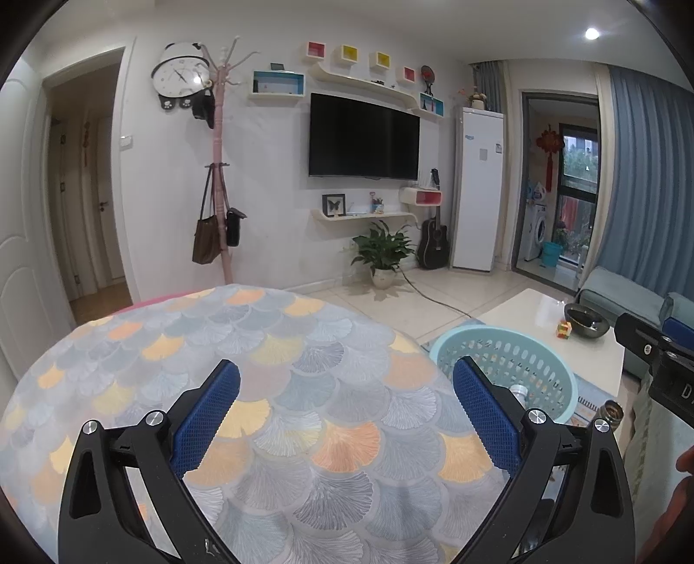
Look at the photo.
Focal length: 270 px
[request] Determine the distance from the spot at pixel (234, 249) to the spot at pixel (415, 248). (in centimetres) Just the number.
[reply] 177.0
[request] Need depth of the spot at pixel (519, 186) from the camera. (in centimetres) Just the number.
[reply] 239.3
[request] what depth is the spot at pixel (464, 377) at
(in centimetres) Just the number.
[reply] 9.6
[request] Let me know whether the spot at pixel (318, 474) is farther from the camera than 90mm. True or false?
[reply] true
